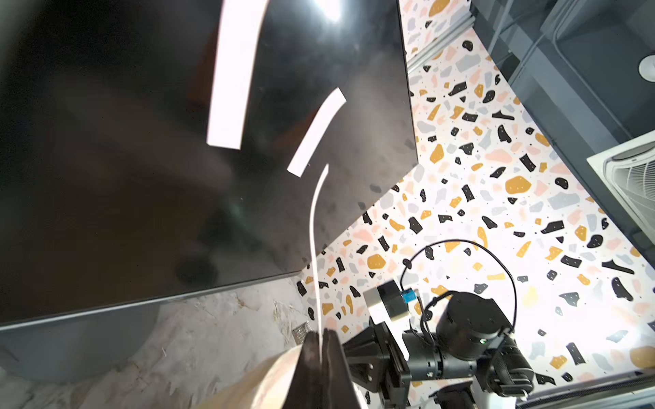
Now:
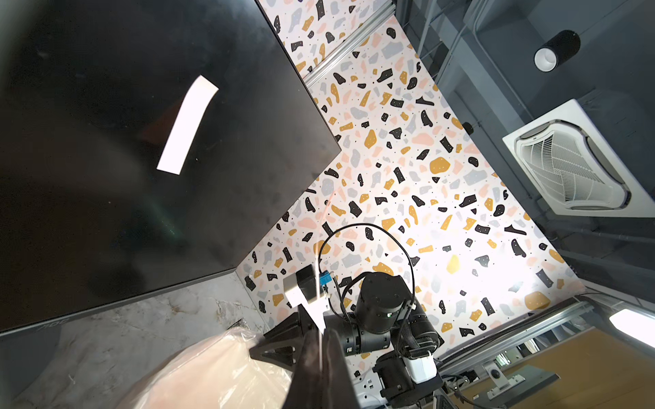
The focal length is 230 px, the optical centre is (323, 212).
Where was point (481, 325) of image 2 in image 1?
[565, 375]
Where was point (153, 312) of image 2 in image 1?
[224, 303]
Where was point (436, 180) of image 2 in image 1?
[513, 201]
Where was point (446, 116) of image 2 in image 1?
[529, 131]
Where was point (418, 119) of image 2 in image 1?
[493, 134]
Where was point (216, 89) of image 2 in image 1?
[343, 101]
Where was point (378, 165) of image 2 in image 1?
[444, 181]
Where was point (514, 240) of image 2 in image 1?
[615, 279]
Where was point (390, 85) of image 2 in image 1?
[463, 98]
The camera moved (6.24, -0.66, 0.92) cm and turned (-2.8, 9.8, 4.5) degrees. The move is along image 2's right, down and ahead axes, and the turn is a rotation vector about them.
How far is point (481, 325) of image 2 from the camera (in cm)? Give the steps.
In image 1: (565, 375)
Lens distortion: small, but non-square pixels can throw off triangulation
Estimated depth ≈ 73.4 cm
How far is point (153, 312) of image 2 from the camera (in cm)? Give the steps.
In image 1: (224, 303)
Lens distortion: small, but non-square pixels can throw off triangulation
Estimated depth ≈ 51.5 cm
